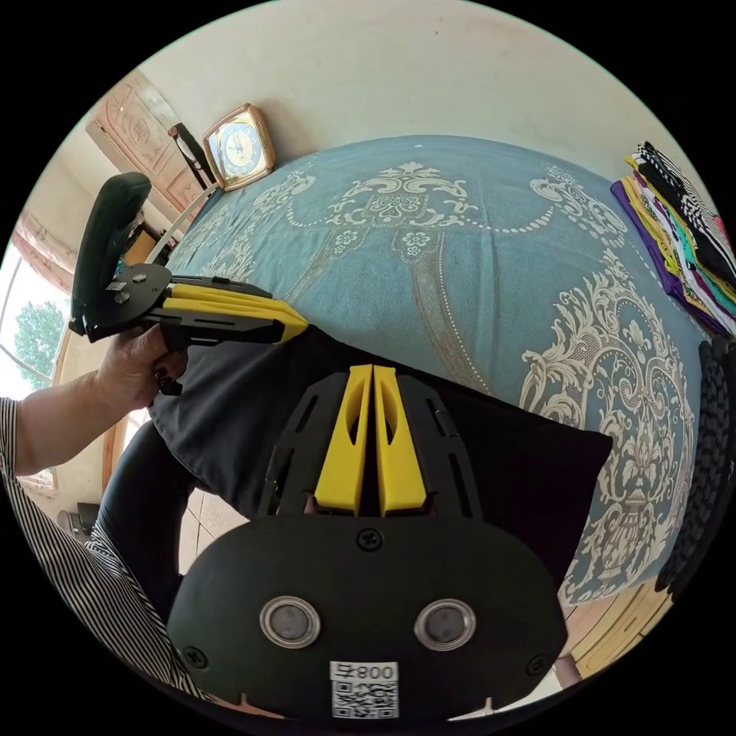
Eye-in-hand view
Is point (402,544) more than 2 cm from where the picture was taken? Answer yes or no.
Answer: yes
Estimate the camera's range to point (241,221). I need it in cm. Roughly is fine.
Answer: 57 cm
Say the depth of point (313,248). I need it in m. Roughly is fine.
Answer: 0.38 m
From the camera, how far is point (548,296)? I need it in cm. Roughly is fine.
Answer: 22 cm
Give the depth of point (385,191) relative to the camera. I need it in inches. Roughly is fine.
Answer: 15 in
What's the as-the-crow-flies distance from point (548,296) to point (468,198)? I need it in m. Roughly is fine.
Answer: 0.27 m
